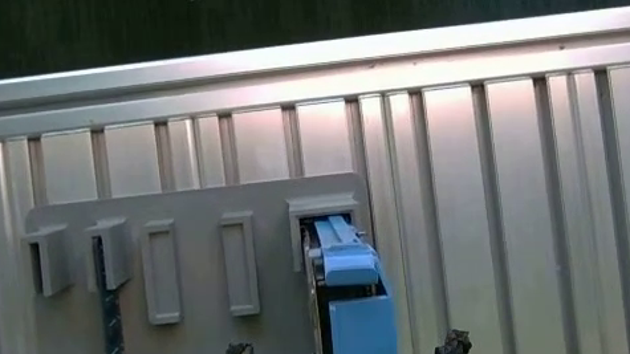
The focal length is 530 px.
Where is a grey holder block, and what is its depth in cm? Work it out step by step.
Location: (236, 224)
Edges: (234, 212), (244, 315)
Size in the image = sqrt((244 - 234)**2 + (315 - 212)**2) = 103 px
Real size ~ 6.0 cm
Distance = focal length * real size / size in the image = 530 * 6.0 / 103 = 30.9 cm
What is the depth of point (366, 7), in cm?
115.4
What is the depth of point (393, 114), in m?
0.326
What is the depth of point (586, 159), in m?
0.327
